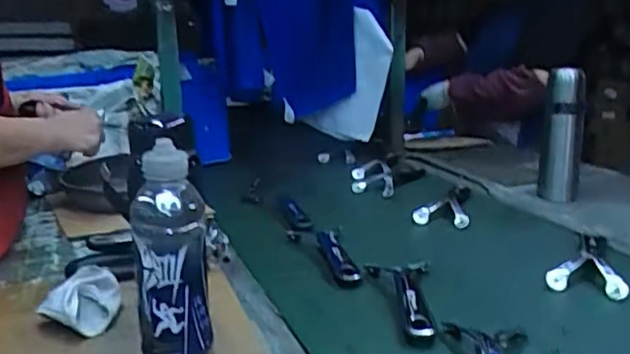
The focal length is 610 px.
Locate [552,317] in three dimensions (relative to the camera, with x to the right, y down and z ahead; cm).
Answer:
(26.6, 15.7, 67.9)

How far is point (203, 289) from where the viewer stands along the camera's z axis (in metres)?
0.58

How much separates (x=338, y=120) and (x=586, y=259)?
32.21 inches

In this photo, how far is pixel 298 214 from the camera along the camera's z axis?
1.01 metres

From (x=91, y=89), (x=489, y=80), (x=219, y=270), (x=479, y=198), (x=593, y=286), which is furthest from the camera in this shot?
(x=489, y=80)

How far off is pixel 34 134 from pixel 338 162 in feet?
2.52

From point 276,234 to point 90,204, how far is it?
0.34 m

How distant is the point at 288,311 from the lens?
2.411ft

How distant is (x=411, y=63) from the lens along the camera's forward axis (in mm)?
1888

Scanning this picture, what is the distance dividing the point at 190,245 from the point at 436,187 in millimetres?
755

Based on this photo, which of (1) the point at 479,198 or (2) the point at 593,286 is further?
(1) the point at 479,198

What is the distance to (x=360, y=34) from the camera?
136.2cm

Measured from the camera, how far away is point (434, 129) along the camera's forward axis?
171.9cm

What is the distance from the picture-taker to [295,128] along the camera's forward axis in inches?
58.15

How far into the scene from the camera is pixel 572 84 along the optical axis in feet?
3.55

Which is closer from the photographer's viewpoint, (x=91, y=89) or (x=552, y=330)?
(x=552, y=330)

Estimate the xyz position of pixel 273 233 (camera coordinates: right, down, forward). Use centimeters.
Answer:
(-6.7, 9.2, 98.8)

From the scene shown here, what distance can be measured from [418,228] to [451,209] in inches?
2.56

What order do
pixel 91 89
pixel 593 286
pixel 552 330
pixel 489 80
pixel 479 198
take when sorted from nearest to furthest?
pixel 552 330 < pixel 593 286 < pixel 479 198 < pixel 91 89 < pixel 489 80

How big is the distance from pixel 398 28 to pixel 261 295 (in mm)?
864

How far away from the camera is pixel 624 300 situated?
716 millimetres

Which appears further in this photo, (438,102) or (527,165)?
(438,102)

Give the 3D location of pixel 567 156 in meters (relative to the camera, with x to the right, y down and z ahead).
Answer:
(0.461, -0.038, 1.105)
